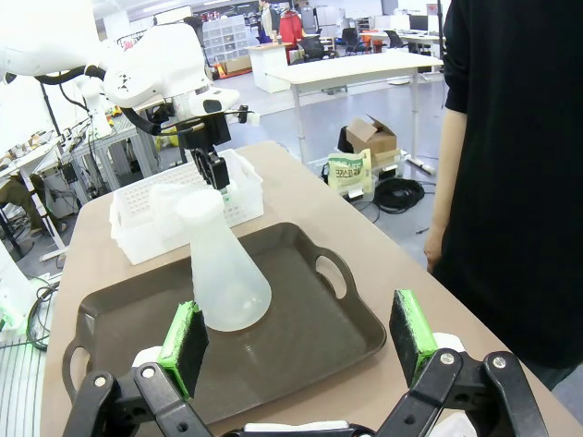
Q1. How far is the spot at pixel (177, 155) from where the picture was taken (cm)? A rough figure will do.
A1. 345 centimeters.

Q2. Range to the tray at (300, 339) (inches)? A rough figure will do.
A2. 15 inches.

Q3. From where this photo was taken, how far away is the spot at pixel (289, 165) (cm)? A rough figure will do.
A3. 80 centimeters.

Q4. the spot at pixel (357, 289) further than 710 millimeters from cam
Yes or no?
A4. No.

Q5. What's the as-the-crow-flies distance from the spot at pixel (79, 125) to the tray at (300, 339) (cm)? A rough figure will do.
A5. 288 centimeters.

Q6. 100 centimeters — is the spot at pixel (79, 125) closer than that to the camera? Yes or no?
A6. No.

